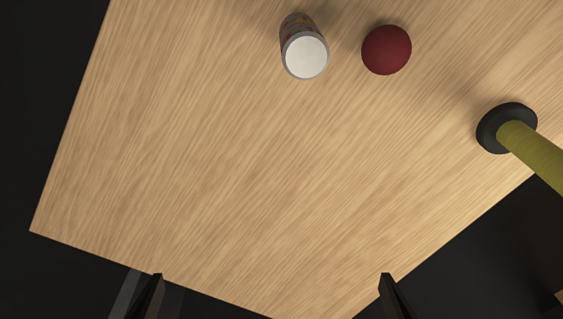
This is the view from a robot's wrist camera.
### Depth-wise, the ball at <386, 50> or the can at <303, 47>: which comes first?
can

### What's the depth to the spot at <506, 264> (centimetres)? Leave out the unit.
203.6

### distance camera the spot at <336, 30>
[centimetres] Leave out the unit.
47.1

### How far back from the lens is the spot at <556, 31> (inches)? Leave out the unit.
18.9

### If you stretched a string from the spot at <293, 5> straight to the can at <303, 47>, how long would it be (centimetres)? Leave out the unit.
13.6

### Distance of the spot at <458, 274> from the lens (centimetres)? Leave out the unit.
207.3

